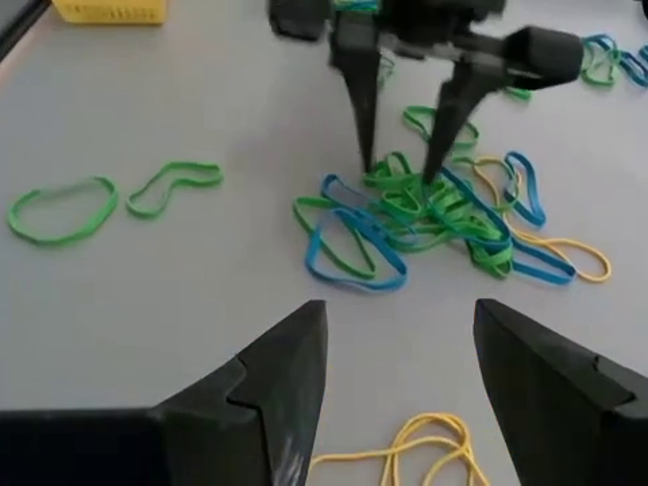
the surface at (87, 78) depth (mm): 391
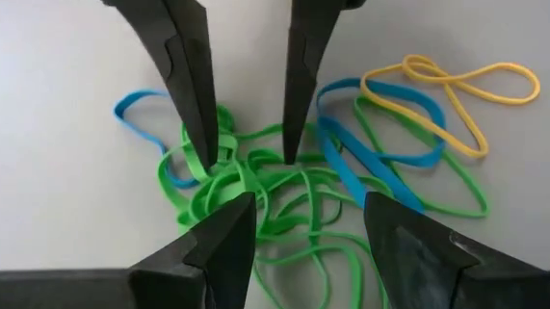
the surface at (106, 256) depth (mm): 144
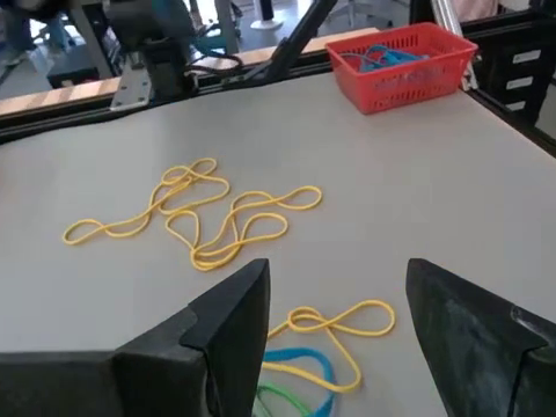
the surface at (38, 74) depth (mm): 3300
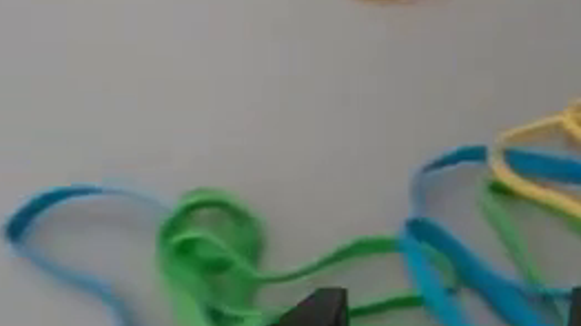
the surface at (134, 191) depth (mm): 220
